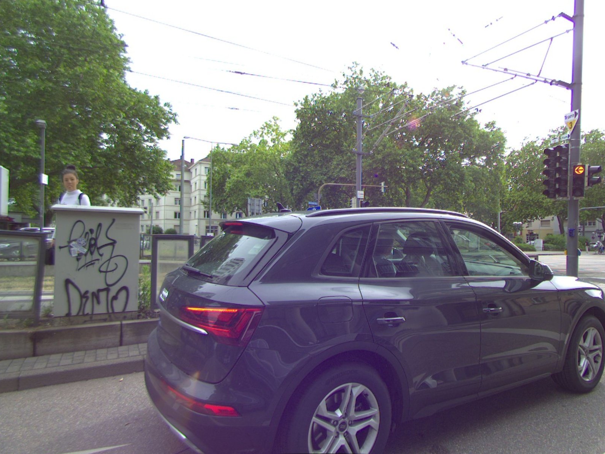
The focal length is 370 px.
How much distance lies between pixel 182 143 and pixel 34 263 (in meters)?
29.8

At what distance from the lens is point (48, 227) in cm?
400

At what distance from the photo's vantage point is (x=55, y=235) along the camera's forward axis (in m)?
4.10

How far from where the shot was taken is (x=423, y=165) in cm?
3606

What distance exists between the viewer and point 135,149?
103 feet

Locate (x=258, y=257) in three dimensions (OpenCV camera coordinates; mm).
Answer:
(-248, 163, 2121)

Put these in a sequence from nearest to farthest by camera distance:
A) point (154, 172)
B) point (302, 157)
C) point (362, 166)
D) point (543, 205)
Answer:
point (154, 172)
point (362, 166)
point (302, 157)
point (543, 205)

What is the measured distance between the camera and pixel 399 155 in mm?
34634

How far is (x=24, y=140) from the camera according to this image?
887 inches

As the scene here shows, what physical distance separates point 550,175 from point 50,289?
11.1 meters

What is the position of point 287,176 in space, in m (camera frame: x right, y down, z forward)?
(-1.73, -5.95, 46.23)

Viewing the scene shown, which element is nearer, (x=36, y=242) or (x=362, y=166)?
(x=36, y=242)

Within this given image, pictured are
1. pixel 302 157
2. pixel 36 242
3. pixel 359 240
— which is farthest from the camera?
pixel 302 157

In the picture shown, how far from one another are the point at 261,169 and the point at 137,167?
107 ft

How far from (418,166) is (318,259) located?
122ft

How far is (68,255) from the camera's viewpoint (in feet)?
13.5

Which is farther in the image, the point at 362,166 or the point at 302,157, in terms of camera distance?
the point at 302,157

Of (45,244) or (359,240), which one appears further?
(45,244)

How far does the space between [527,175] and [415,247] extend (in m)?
82.5

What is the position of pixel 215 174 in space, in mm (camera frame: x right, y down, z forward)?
(-14831, -8716, 65180)

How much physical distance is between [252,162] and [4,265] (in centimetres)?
4596

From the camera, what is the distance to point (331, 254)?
2416mm

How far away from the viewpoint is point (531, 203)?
69.9 metres
